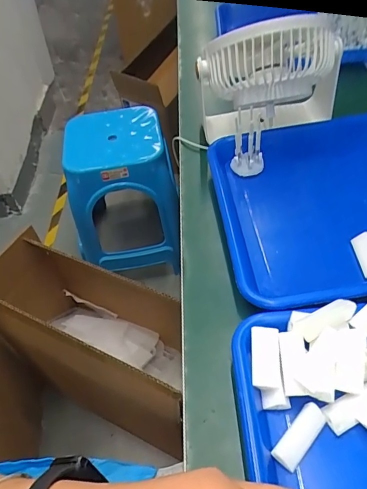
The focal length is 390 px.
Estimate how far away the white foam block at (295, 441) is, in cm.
27.9
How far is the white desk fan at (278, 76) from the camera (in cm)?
47.7
